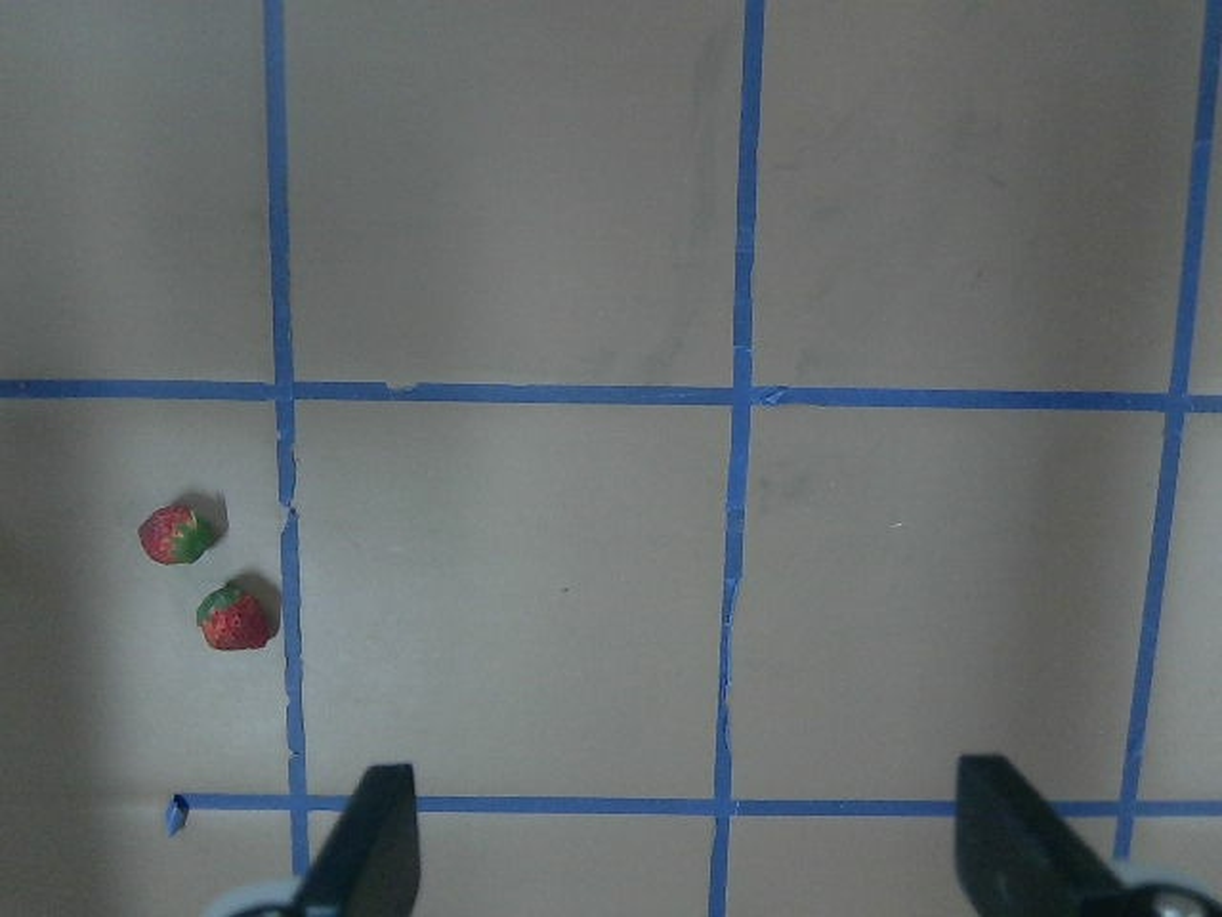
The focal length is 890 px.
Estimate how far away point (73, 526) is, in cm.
48.2
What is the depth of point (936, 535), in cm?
48.9
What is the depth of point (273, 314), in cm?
46.6
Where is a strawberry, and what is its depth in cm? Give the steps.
Pixel: (176, 535)
Edge pixels: (152, 514), (196, 558)
Size in the image = sqrt((196 - 152)^2 + (558 - 514)^2) = 62 px
Physical size: about 3.2 cm
Depth = focal length * physical size / size in the image = 890 * 3.2 / 62 = 45.9 cm
